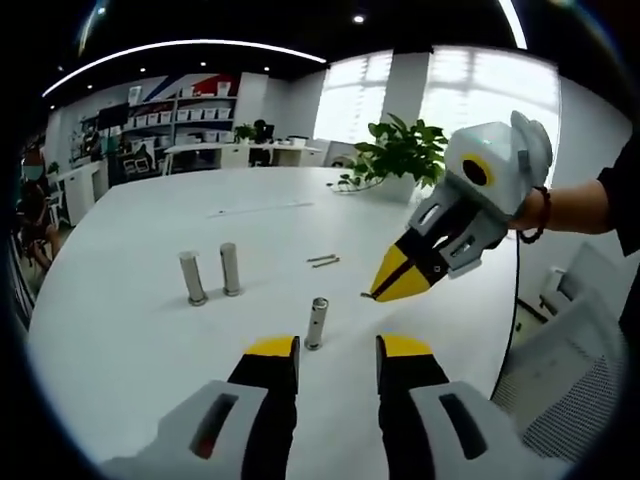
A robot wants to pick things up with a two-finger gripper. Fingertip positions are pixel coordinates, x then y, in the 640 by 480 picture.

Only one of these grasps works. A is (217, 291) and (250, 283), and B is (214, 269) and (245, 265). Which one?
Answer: B

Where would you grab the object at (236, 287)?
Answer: [[217, 264], [241, 273]]

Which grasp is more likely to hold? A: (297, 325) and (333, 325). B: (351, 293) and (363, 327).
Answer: A

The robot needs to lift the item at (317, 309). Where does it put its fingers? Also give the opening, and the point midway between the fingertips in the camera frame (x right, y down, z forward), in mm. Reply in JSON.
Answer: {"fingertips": [[291, 324], [339, 325]], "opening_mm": 45, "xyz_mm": [-16, 76, 186]}

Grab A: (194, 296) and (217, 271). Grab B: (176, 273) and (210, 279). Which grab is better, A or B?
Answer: B

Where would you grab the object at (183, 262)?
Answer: [[176, 282], [209, 274]]

